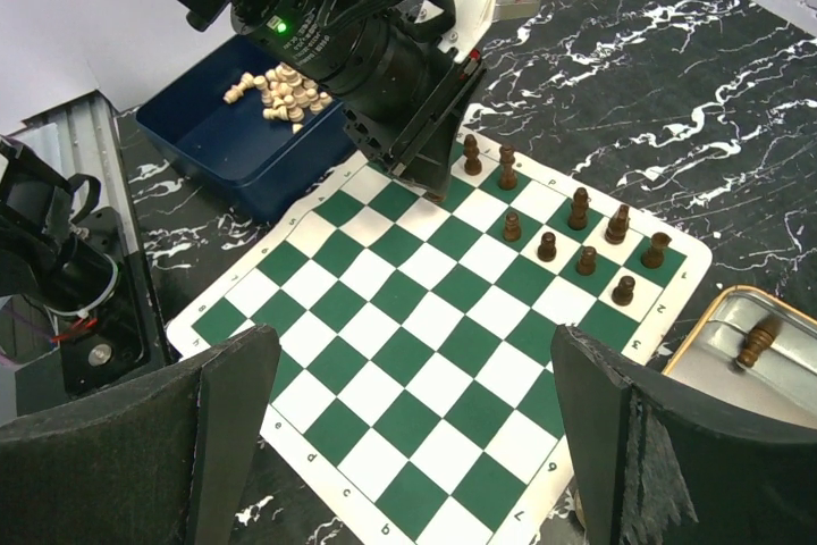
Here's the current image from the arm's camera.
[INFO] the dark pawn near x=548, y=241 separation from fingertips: 26 cm.
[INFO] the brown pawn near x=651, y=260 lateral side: Right.
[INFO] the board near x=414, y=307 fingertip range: 25 cm.
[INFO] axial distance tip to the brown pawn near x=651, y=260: 17 cm.
